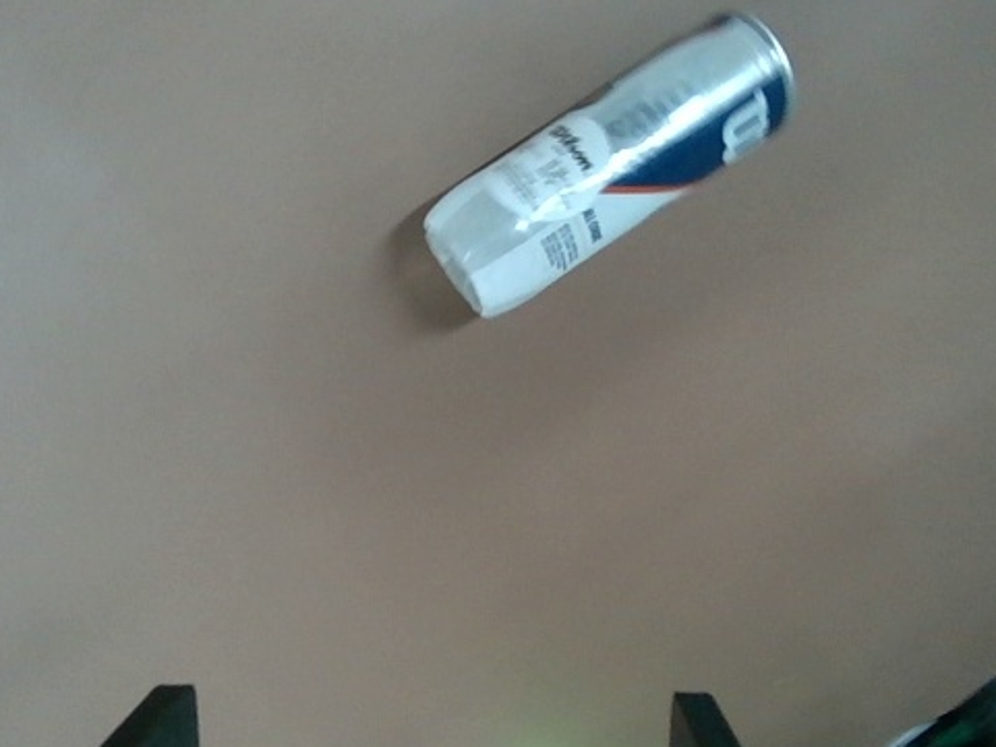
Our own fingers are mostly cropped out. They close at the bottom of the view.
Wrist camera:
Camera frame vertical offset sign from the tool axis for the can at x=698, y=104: Up.
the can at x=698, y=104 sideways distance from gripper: Right: 124mm.
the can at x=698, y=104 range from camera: 430mm.
